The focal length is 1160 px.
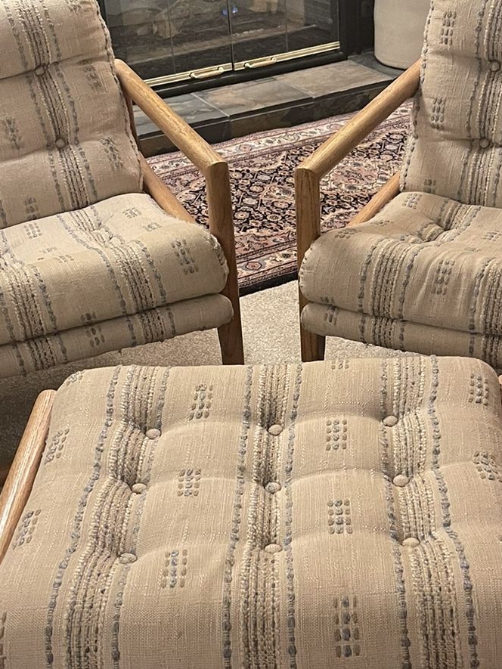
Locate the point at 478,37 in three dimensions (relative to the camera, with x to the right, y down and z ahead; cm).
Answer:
(45, -59, 234)

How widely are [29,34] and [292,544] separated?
4.76ft

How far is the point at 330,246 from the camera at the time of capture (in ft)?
6.88

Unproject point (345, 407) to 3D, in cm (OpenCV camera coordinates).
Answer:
(14, 10, 166)

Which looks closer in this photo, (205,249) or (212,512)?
(212,512)

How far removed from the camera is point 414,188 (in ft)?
7.84

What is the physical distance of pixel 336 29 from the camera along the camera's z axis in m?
4.44

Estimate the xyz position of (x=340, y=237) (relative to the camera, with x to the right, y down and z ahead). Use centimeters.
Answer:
(16, -17, 211)

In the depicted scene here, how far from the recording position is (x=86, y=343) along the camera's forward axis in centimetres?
210

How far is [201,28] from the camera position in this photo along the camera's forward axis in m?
4.20

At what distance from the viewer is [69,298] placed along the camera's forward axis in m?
2.06

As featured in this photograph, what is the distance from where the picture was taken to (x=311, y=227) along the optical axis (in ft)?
7.31

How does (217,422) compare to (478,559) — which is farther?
(217,422)

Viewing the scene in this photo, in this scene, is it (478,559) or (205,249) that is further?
(205,249)

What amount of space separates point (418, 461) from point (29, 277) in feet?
2.78

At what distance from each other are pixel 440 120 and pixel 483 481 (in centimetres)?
110

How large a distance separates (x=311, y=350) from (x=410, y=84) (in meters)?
0.59

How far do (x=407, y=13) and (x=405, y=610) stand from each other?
3188mm

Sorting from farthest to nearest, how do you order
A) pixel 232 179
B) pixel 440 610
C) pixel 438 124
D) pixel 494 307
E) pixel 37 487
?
pixel 232 179 → pixel 438 124 → pixel 494 307 → pixel 37 487 → pixel 440 610

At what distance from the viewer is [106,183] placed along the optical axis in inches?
96.7

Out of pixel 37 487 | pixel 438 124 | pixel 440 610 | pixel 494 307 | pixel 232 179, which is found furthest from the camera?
pixel 232 179

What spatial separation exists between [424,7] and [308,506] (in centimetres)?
300

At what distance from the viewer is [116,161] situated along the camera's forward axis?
8.12 ft
